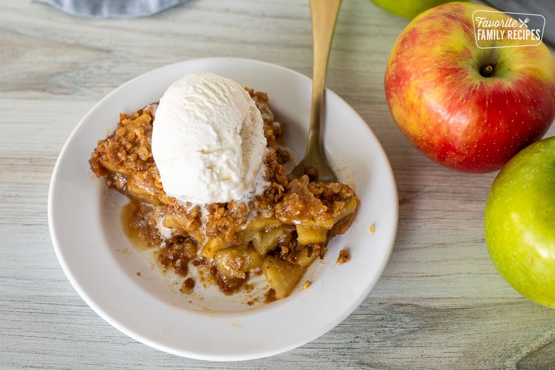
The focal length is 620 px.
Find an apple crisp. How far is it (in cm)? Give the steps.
Pixel: (231, 223)
Opposite edges: (93, 172), (328, 241)
Apparent size = √((328 - 93)² + (241 - 172)²) = 245 px
Physical size ≈ 12.4 cm
Depth = focal length · physical size / apparent size = 620 · 12.4 / 245 = 31.4 cm
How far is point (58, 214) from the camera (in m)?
0.303
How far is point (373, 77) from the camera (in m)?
0.388
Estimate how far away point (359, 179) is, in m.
0.323
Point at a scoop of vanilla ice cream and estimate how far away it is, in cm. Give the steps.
Pixel: (207, 139)
Opposite edges: (203, 73), (212, 202)
Apparent size = √((212 - 203)² + (202 - 73)²) = 129 px
Physical size ≈ 6.2 cm
Depth = focal length · physical size / apparent size = 620 · 6.2 / 129 = 29.8 cm
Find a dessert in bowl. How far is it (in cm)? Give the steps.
Pixel: (217, 310)
Opposite edges: (53, 243), (395, 213)
Apparent size = √((395 - 53)² + (243 - 213)²) = 343 px
Physical size ≈ 16.9 cm
Depth = focal length · physical size / apparent size = 620 · 16.9 / 343 = 30.5 cm
